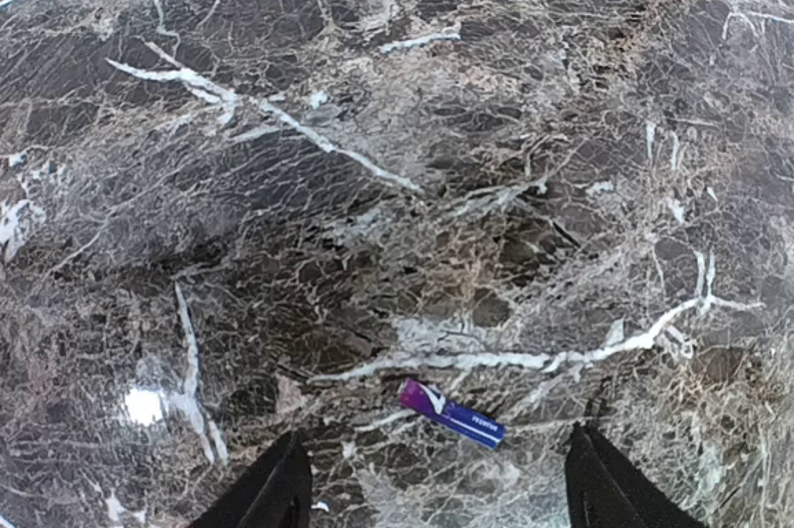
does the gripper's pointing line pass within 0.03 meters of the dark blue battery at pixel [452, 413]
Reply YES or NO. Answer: NO
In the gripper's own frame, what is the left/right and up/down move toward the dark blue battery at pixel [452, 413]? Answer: 0.6 centimeters right, then 5.1 centimeters down
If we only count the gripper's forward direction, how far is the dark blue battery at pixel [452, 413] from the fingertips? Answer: approximately 5.6 centimeters
